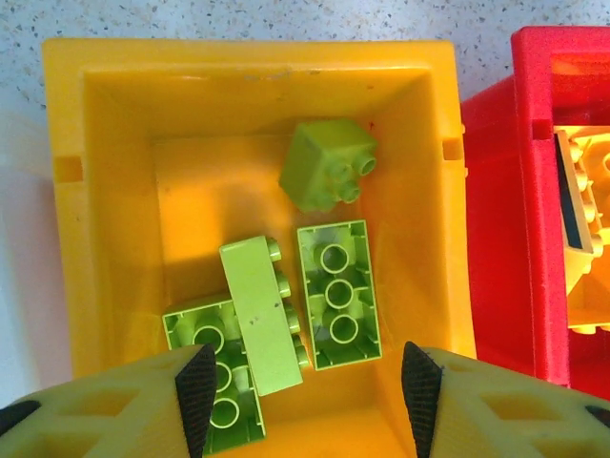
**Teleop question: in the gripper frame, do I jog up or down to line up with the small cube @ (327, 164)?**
Move the gripper up.

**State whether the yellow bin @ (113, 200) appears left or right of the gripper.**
Left.

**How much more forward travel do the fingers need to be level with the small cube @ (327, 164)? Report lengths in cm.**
Estimated 7 cm.

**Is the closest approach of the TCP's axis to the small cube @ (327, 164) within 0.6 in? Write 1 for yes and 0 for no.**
0

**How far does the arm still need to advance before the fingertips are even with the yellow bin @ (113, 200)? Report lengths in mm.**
Roughly 36 mm.

